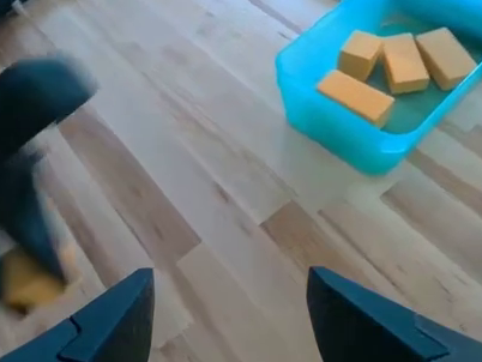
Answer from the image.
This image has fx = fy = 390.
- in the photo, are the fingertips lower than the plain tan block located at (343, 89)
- Yes.
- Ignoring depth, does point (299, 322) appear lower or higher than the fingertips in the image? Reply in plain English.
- Point (299, 322) is lower in the image.
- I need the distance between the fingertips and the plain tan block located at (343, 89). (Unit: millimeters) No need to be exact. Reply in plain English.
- Distance from the claw tips to the plain tan block located at (343, 89) is estimated at 284 mm.
